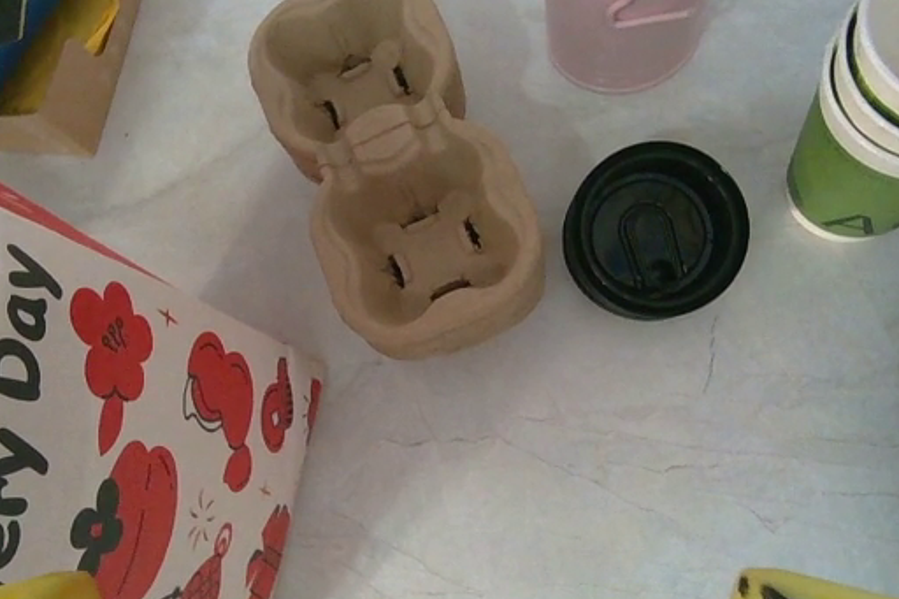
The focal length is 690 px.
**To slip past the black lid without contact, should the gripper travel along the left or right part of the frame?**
Left

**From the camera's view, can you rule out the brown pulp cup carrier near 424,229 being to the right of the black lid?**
Yes

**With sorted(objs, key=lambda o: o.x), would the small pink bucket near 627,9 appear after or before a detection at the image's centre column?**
After

